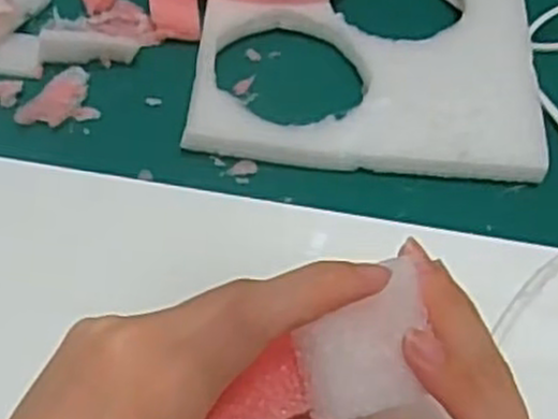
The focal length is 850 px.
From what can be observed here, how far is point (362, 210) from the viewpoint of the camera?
0.412 meters

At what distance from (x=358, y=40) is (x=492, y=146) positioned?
96 mm

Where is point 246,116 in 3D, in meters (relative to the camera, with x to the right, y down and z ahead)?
(-0.016, -0.046, 0.420)

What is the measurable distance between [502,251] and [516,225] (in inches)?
1.15

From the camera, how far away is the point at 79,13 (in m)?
0.476

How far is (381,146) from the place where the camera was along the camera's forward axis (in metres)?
0.420

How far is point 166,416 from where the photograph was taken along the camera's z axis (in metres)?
0.225

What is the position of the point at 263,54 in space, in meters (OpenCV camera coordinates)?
(-0.009, -0.085, 0.469)

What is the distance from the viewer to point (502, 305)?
37.4 centimetres

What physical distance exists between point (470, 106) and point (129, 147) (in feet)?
0.565

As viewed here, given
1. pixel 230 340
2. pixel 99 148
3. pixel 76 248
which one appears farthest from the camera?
pixel 99 148

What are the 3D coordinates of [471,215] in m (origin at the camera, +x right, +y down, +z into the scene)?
(0.094, 0.003, 0.417)

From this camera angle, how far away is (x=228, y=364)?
220 mm

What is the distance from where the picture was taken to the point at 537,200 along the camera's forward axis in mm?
423

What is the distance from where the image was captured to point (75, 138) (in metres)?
0.424

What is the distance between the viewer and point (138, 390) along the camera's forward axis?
0.228 meters

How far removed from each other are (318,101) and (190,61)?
72 mm

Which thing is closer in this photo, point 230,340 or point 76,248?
point 230,340

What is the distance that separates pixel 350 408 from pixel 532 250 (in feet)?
0.649

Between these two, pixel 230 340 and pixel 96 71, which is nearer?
pixel 230 340

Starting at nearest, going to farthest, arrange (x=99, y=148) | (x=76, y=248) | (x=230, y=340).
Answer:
(x=230, y=340) < (x=76, y=248) < (x=99, y=148)

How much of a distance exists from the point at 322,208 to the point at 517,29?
0.159 m
